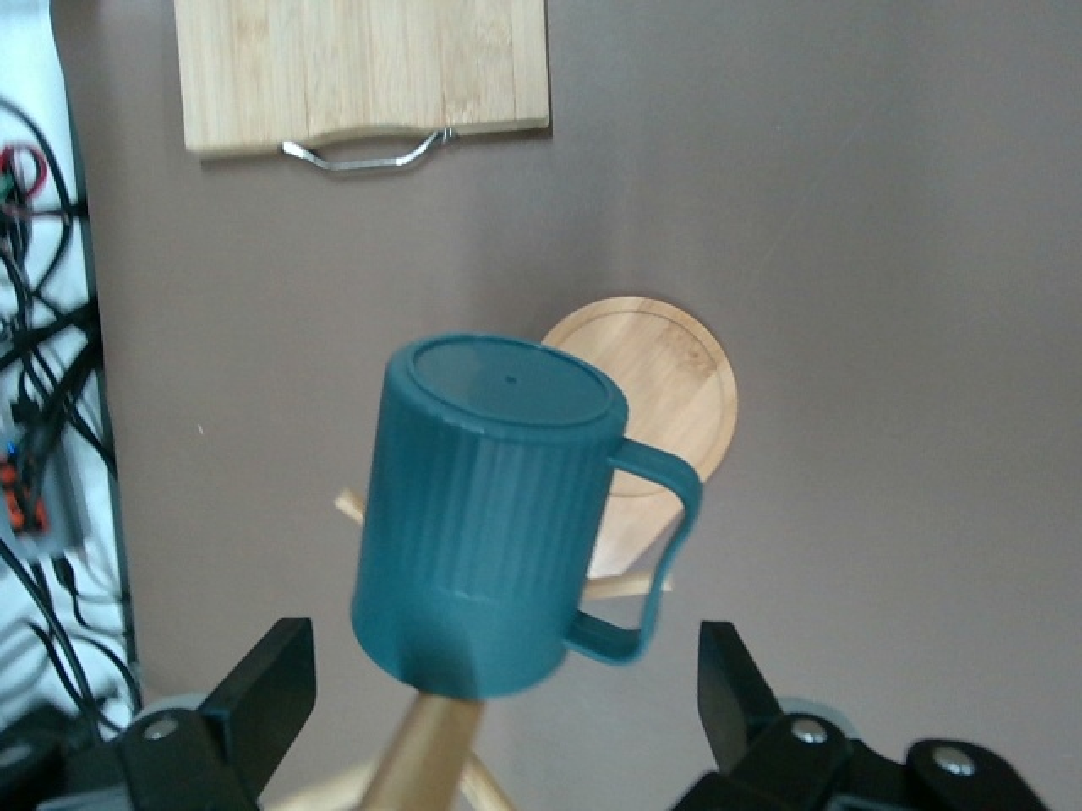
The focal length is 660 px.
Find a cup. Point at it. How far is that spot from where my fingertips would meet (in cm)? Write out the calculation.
Where the fingertips would meet: pixel (505, 660), depth ≈ 16.4 cm
Cup: pixel (482, 526), depth ≈ 18.4 cm
Ahead = object depth − fingertip depth = 18.4 − 16.4 = 2.0 cm
Right of the fingertips ≈ -0.7 cm
Down from the fingertips ≈ -3.0 cm
Straight-line distance = √(ahead² + right² + down²) = √(2.0² + (-0.7)² + (-3.0)²) = 3.7 cm
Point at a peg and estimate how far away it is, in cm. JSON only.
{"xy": [425, 751], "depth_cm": 17.9}
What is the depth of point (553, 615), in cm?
20.8
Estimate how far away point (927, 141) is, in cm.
40.7
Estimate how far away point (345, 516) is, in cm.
45.5
